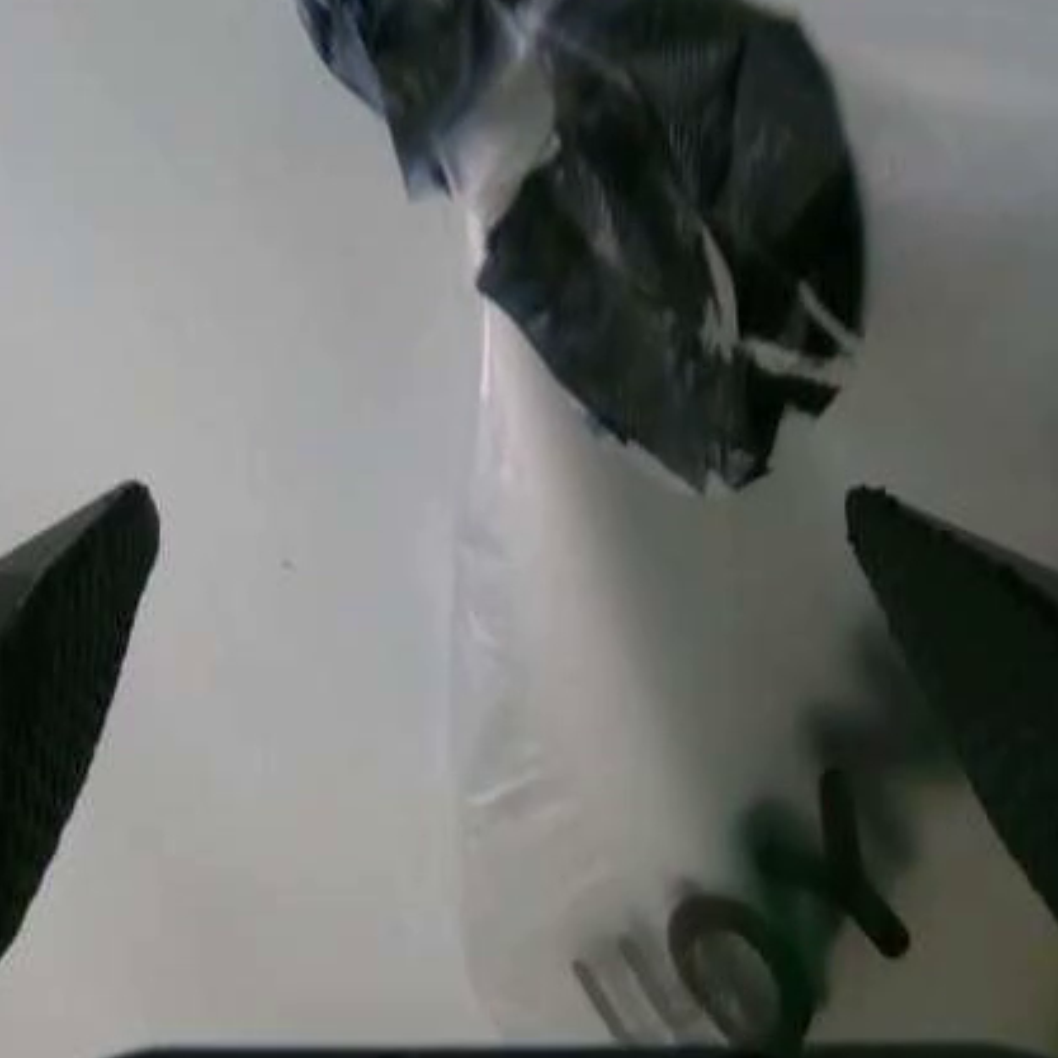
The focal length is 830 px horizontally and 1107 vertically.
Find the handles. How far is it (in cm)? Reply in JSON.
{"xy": [673, 189], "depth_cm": 12.0}
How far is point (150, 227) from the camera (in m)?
0.218
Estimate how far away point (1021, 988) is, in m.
0.159
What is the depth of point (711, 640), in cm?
15.8
